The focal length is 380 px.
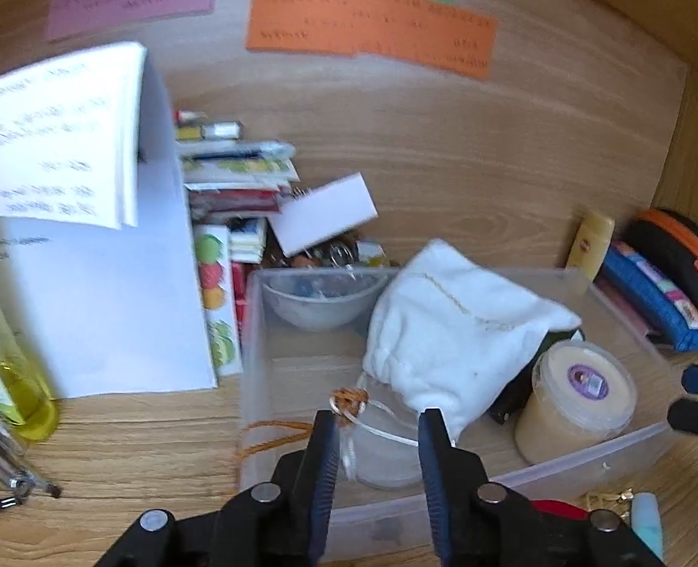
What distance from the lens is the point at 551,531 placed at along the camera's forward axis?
59 millimetres

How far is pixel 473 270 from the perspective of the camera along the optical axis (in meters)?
0.224

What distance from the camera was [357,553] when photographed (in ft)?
0.475

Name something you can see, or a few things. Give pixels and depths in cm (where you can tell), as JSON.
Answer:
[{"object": "orange cord charm", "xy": [348, 406]}, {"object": "clear plastic bin", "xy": [596, 464]}, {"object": "clear bowl", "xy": [317, 298]}, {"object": "purple label", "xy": [589, 382], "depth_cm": 17.9}, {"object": "white drawstring pouch", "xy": [461, 329], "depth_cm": 17.9}]

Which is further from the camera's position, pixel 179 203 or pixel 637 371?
pixel 637 371

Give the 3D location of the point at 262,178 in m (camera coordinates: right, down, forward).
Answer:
(-0.048, -0.059, 0.202)

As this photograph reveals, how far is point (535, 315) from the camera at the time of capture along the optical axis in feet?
0.578

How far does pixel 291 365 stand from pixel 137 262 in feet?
0.436

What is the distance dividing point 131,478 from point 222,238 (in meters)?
0.154

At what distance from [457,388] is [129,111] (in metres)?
0.171

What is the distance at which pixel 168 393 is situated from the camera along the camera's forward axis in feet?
0.766

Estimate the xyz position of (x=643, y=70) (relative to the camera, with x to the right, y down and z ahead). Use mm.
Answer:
(342, -276, 296)

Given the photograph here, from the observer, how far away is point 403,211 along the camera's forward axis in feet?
1.150

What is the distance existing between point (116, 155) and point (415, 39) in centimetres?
25.8

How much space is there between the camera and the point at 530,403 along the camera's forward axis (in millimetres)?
196

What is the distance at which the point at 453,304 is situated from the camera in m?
0.197

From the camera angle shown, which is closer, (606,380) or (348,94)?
(606,380)

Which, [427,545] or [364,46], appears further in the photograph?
[364,46]
